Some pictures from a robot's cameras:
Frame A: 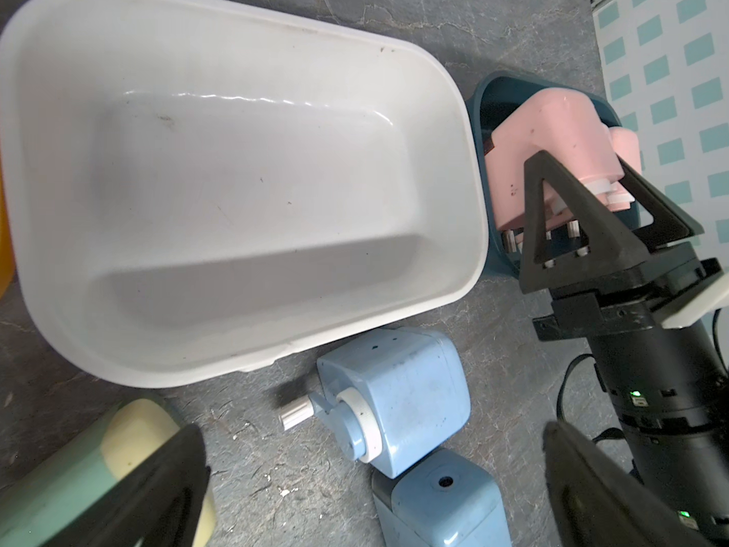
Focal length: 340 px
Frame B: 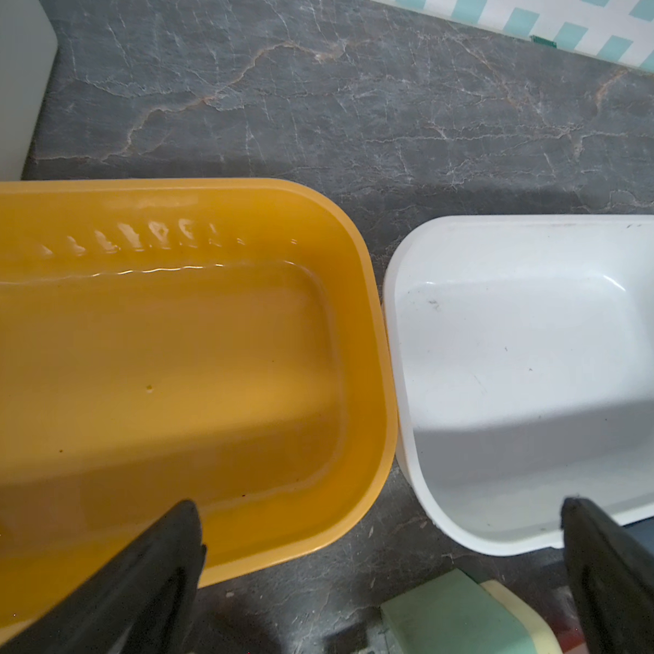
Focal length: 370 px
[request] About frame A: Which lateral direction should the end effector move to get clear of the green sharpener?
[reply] right
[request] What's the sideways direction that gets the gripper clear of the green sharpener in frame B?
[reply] left
